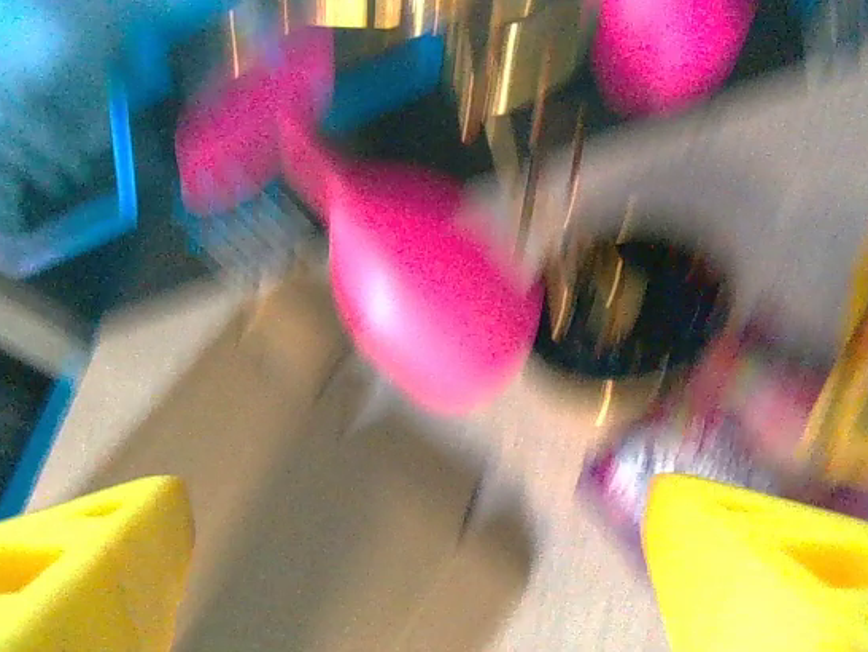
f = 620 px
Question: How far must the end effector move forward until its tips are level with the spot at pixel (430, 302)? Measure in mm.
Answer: 176 millimetres

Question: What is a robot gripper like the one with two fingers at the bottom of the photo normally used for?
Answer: It is normally used for grasping and moving objects.

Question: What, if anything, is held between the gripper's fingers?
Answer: The gripper's fingers are open and hold nothing between them.

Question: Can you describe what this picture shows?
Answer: A motion-blurred view past two yellow gripper fingers shows glossy bright pink rounded objects, a dark round item and shiny gold-coloured pieces over a beige surface, with blue items at the upper left.

